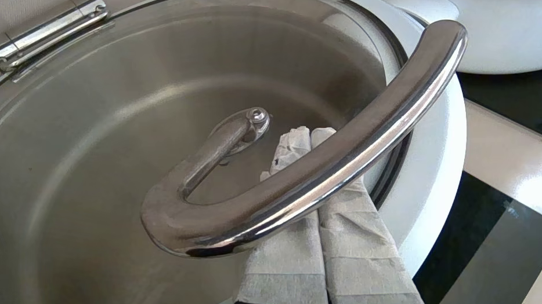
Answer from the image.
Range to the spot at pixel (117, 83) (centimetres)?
It's about 35.0 centimetres away.
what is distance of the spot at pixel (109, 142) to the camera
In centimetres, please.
It's 34.2 centimetres away.
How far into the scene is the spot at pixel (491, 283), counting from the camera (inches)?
It's 11.1 inches away.
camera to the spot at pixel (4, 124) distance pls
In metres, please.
Roughly 0.288 metres from the viewpoint.
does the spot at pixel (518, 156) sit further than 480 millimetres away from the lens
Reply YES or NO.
NO
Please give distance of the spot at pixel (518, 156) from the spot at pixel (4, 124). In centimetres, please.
Just about 43.8 centimetres.
